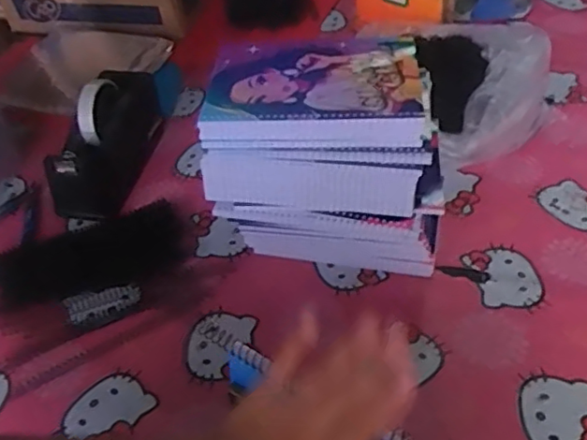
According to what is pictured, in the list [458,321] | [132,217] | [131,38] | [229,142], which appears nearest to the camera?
[229,142]

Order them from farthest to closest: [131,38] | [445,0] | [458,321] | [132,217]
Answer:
1. [131,38]
2. [445,0]
3. [132,217]
4. [458,321]

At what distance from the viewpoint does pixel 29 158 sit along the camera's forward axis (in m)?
0.892

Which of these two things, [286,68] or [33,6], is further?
[33,6]

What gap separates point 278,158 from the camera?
0.562 meters

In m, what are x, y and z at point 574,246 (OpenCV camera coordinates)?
(0.309, 0.029, 0.688)

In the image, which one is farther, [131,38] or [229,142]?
[131,38]

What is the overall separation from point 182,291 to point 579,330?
41.0 cm

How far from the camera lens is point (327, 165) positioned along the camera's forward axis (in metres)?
0.556

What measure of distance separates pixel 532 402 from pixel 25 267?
56.1cm

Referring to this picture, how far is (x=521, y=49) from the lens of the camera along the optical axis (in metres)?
0.789

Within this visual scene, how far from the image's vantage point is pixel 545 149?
31.40 inches

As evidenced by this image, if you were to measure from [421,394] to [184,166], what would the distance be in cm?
44.3

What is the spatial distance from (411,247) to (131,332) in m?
0.307

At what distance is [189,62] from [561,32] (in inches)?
24.22

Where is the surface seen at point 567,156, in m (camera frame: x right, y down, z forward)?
(0.346, -0.080, 0.788)

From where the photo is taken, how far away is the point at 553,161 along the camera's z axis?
2.557ft

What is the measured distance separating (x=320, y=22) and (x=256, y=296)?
603 mm

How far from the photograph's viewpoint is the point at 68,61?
1.082 m

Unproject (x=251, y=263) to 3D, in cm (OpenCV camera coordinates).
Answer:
(-4.9, 5.0, 70.7)

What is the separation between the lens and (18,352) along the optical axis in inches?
25.20

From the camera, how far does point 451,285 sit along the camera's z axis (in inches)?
26.10

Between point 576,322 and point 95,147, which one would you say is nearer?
point 576,322
